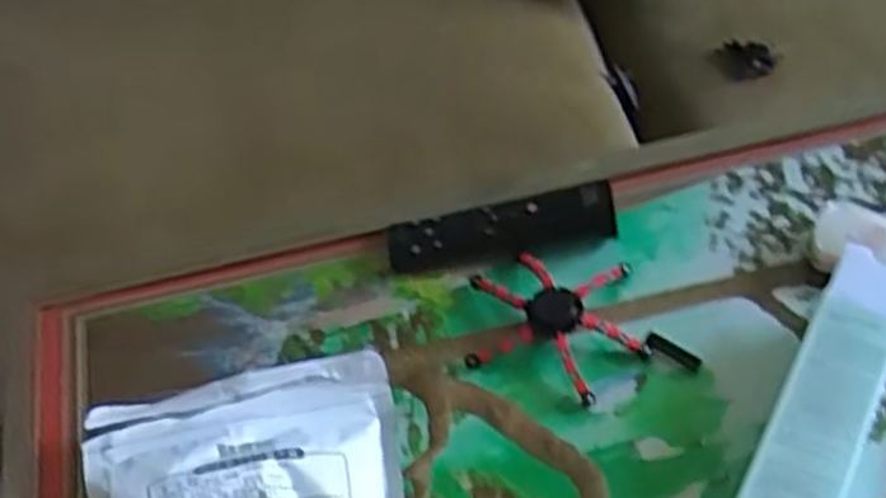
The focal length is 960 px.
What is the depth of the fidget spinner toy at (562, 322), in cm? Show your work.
Endpoints: (467, 356), (649, 356)
Real size ~ 11.3 cm
Size in pixels = 649 - 467 = 182 px
Distance = focal length * real size / size in pixels = 960 * 11.3 / 182 = 59.6 cm
